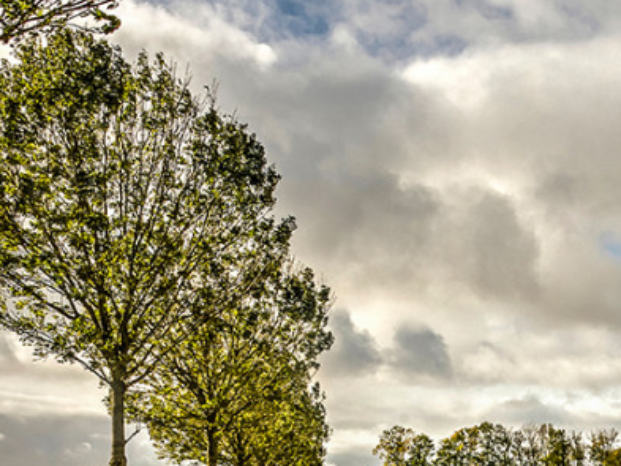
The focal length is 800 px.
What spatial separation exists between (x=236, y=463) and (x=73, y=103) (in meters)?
22.2

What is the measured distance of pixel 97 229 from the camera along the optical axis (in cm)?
1782

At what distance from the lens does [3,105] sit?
15.3m

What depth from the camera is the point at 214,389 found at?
2901cm

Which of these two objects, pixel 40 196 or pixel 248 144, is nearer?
pixel 40 196

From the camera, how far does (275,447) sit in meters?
43.6

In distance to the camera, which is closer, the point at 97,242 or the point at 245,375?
the point at 97,242

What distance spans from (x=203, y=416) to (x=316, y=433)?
1246 inches

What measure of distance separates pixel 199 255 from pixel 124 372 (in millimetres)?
3348

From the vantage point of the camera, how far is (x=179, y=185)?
19463 millimetres

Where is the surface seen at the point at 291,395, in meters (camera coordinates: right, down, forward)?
(-0.96, 8.36, 40.30)

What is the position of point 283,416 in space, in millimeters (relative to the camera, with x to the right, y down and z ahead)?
(-1323, 9077, 38755)

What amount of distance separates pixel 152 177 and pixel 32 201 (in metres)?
2.98

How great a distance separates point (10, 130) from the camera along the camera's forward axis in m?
17.3

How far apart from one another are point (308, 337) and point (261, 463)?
11.3m

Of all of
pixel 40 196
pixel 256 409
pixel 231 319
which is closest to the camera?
pixel 40 196

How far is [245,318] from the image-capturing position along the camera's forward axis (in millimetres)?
26803

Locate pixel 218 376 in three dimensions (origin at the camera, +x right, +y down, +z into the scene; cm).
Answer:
(-333, 529, 2901)

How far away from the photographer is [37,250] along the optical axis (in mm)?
17103

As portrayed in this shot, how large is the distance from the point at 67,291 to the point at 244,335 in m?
11.9

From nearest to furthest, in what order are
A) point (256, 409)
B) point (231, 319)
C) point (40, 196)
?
point (40, 196) < point (231, 319) < point (256, 409)

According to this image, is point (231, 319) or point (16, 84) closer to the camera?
point (16, 84)

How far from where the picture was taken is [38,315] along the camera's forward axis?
704 inches
